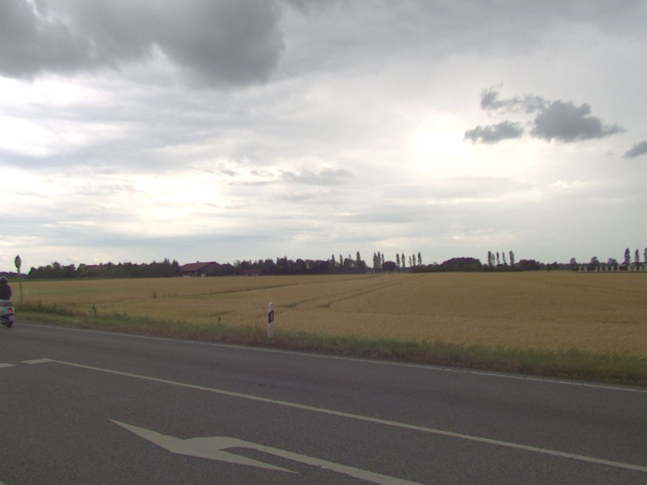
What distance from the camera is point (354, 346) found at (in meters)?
11.7

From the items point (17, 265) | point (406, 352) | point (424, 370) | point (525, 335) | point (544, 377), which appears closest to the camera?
point (544, 377)

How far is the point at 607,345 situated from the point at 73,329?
15741mm

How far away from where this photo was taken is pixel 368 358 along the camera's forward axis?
11.0 metres

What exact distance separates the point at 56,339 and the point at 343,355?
812 centimetres

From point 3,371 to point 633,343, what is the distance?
13.2m

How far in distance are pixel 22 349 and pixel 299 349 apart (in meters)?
6.35

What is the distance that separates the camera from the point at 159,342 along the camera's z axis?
1382 cm

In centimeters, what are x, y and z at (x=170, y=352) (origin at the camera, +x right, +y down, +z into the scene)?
(-331, 231, 1171)

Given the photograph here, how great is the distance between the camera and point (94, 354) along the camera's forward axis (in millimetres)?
11322

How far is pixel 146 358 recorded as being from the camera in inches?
422

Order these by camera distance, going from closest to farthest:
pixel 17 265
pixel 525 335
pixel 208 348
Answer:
pixel 208 348
pixel 525 335
pixel 17 265

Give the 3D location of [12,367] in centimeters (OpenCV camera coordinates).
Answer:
(-552, 215, 939)

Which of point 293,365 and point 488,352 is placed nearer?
point 293,365

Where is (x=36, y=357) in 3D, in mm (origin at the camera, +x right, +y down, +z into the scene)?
(-5865, 2273, 10866)

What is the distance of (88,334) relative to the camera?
625 inches

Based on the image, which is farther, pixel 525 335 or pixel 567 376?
pixel 525 335

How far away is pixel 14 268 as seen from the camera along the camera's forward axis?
25932 millimetres

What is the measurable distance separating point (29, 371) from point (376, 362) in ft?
20.1

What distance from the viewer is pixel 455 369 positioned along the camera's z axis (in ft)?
31.6

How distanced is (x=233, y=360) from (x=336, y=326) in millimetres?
8695

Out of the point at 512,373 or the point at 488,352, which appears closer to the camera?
the point at 512,373

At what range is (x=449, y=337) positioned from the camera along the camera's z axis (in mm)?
15214
